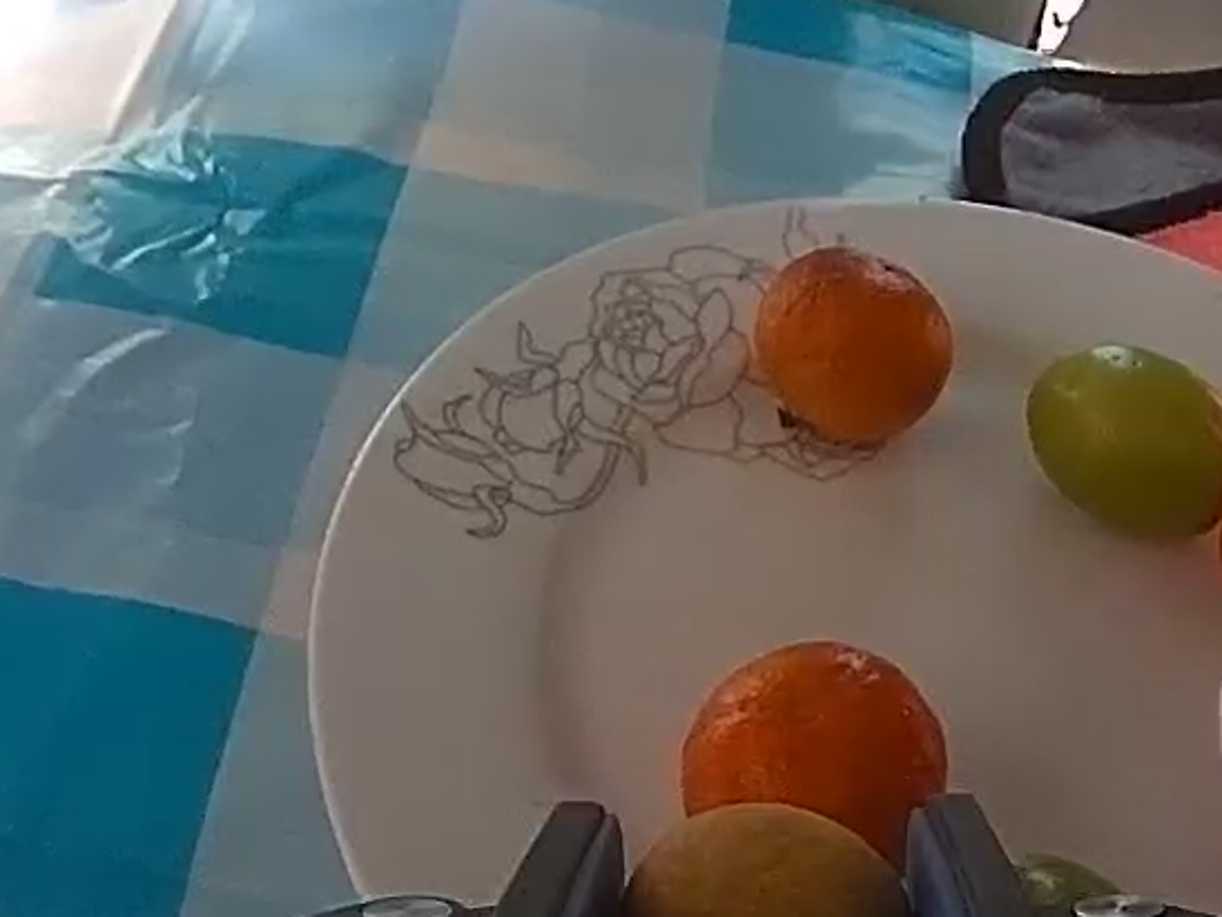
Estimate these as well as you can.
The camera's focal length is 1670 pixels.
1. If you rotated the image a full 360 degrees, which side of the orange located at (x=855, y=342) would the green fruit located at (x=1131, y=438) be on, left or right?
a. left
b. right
b.
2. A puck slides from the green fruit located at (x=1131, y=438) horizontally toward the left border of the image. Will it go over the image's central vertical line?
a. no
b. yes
b.
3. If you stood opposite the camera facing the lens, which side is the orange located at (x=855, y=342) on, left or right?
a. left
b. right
a.
